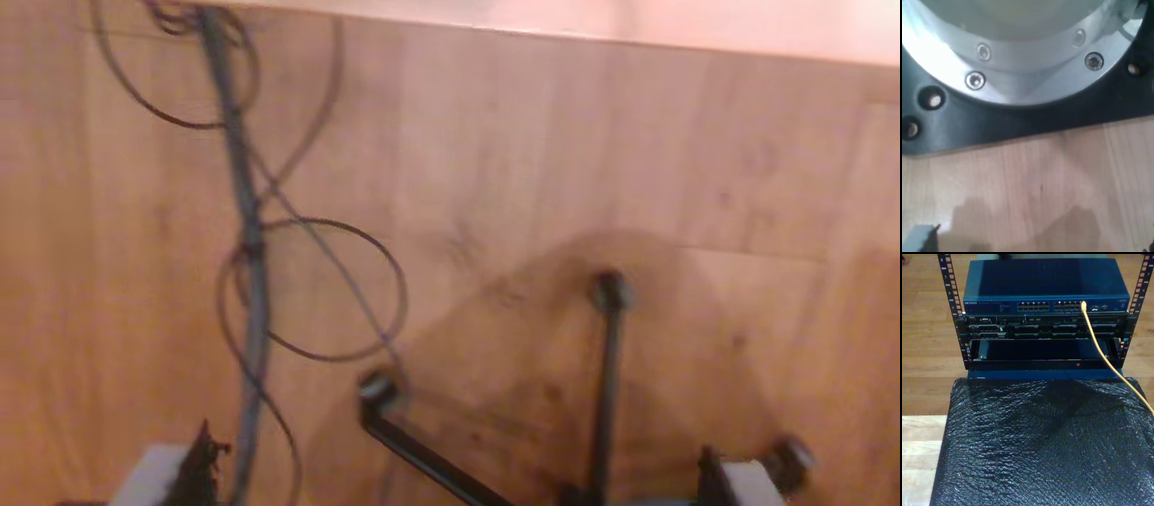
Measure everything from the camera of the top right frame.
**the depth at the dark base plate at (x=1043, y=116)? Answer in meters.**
0.176 meters.

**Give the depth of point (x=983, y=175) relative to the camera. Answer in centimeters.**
17.8 centimeters.

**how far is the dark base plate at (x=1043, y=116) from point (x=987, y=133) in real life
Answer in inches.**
1.1 inches.

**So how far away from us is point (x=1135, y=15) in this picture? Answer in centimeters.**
16.9 centimeters.

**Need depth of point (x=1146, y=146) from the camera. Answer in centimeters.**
17.7 centimeters.

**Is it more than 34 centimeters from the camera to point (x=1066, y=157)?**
No.

